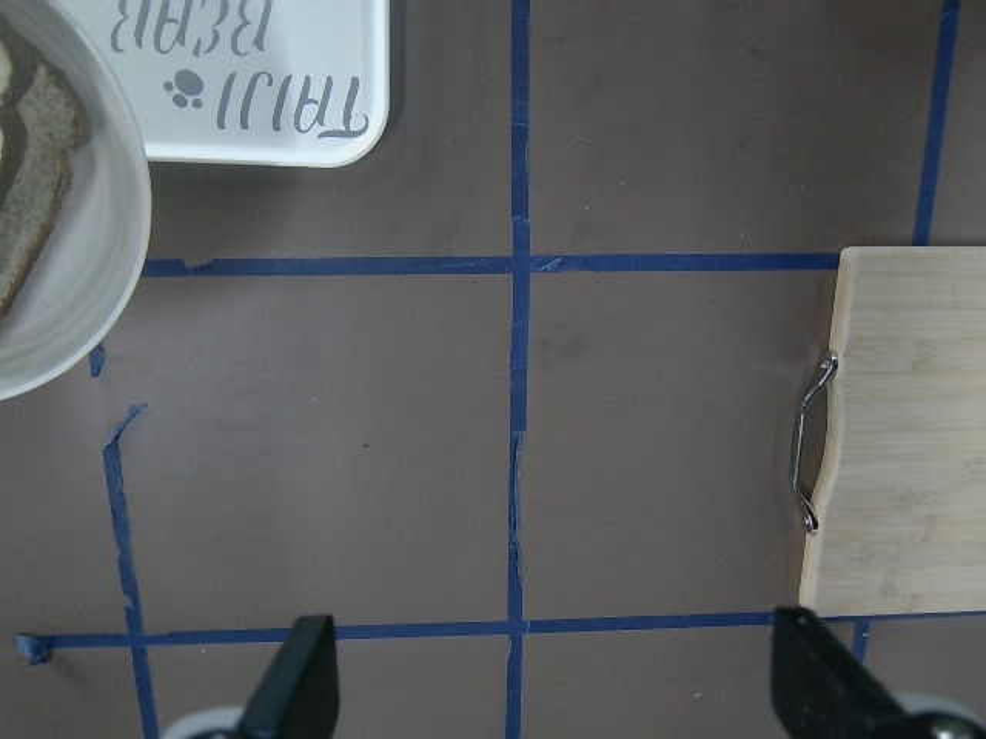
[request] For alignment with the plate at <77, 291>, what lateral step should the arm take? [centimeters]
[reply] Left: 22.2 cm
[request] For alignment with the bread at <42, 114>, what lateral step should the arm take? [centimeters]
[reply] Left: 22.3 cm
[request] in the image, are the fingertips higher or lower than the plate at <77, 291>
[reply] Lower
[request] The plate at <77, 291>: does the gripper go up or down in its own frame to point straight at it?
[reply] Up
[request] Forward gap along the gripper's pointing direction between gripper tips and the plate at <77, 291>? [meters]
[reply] 0.207 m
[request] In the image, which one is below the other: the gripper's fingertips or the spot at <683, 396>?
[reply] The gripper's fingertips
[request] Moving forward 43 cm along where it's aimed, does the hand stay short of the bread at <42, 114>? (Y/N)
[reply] N
